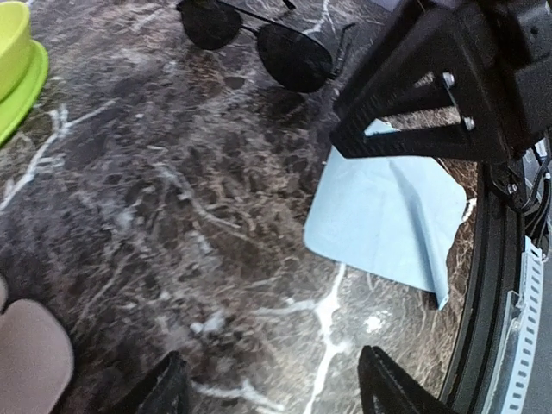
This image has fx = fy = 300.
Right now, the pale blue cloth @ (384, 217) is 14.2 cm from the gripper tips.
